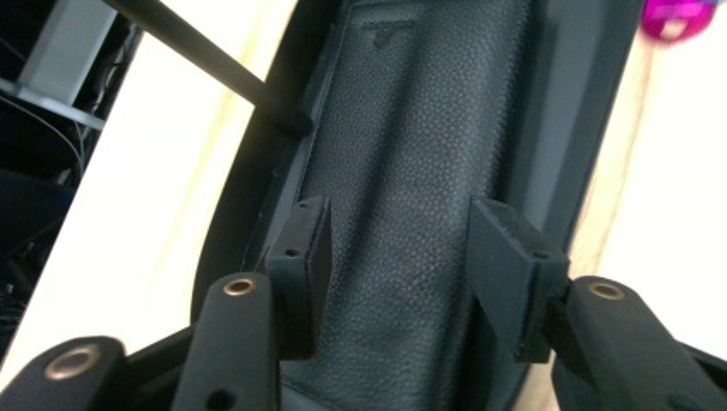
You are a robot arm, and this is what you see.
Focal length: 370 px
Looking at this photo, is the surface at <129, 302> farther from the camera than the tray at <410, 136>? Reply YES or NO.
YES.
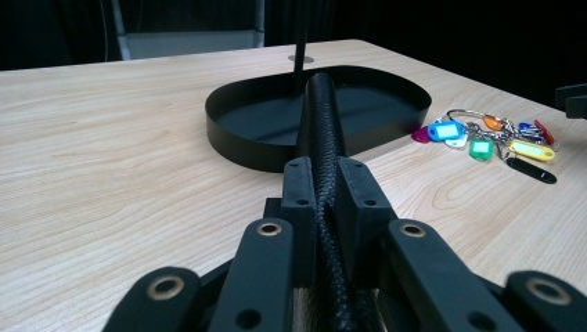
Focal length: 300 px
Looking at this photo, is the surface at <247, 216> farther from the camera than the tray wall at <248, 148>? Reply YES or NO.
NO.
